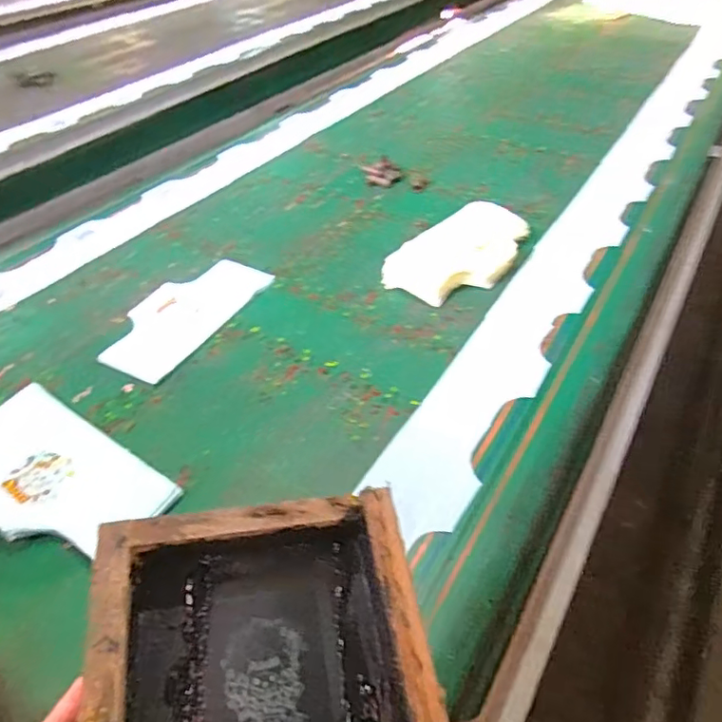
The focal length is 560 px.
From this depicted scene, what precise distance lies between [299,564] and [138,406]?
50.9 centimetres

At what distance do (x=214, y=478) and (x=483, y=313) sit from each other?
1.811ft

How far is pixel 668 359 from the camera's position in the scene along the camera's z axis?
7.633ft

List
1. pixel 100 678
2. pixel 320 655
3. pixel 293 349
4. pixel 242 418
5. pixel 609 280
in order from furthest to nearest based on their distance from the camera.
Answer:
pixel 609 280 → pixel 293 349 → pixel 242 418 → pixel 320 655 → pixel 100 678

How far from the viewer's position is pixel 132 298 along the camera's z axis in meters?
1.085

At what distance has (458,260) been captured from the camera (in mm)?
1092

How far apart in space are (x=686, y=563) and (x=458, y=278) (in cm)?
117.8

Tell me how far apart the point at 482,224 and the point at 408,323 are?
0.310 m

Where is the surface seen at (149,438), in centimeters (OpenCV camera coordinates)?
(-30.9, 11.3, 81.6)

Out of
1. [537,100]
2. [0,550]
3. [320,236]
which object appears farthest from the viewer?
[537,100]

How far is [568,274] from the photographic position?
3.715 feet

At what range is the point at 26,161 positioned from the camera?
69.71 inches

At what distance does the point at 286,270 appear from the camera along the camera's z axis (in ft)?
3.806

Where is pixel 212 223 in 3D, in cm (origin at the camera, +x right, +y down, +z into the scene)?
(-35.1, -32.4, 132.0)

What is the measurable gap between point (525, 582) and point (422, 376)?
355 mm

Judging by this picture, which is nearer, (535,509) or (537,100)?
(535,509)

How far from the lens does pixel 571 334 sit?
0.979 meters

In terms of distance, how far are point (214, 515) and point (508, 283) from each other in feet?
2.667

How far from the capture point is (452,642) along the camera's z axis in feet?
2.003

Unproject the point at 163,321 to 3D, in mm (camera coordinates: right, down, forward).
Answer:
(-362, -72, 1025)

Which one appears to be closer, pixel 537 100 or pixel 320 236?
pixel 320 236

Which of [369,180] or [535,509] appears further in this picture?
[369,180]

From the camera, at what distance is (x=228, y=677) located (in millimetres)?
420
